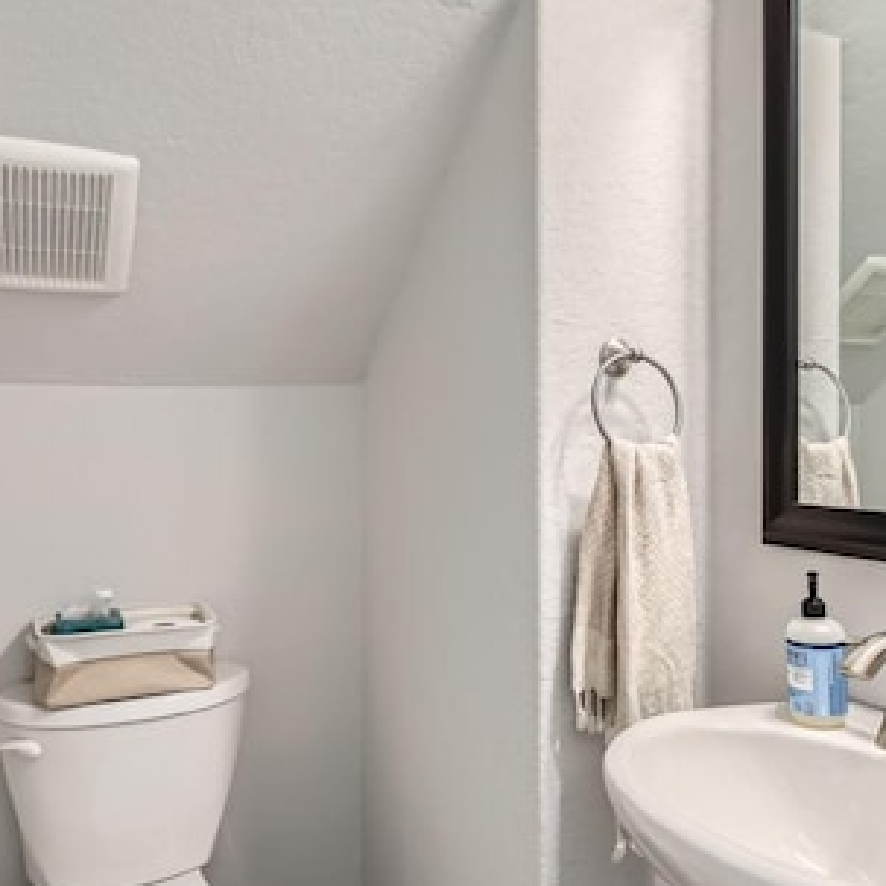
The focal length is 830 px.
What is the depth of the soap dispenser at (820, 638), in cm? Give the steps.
Edge pixels: (815, 571), (814, 726)
Actual size ≈ 20.0 cm
Size in the image = sqrt((815 - 814)^2 + (726 - 571)^2) = 155 px
Distance from the camera = focal length * actual size / size in the image = 830 * 20.0 / 155 = 107.1 cm
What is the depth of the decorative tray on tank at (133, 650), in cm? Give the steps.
Edge pixels: (30, 662), (216, 647)
Actual size ≈ 34.3 cm
Size in the image = sqrt((216 - 30)^2 + (662 - 647)^2) = 187 px
Distance from the camera = focal length * actual size / size in the image = 830 * 34.3 / 187 = 152.2 cm
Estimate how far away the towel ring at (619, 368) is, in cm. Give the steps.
Edge pixels: (612, 338), (611, 440)
Actual size ≈ 15.1 cm
Size in the image = sqrt((612 - 611)^2 + (440 - 338)^2) = 102 px
Distance from the camera = focal length * actual size / size in the image = 830 * 15.1 / 102 = 122.9 cm
